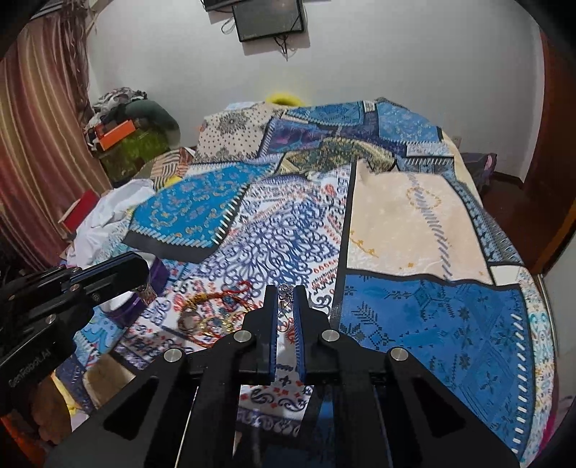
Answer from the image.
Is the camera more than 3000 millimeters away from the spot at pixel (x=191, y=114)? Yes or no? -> No.
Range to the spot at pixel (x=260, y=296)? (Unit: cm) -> About 17 centimeters from the camera.
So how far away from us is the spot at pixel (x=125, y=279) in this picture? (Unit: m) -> Roughly 0.10 meters.
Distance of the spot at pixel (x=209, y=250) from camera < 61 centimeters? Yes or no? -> Yes.
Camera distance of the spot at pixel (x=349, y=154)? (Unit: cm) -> Somewhere near 42 centimeters.
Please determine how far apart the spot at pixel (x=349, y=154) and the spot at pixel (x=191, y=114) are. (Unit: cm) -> Roughly 150 centimeters.
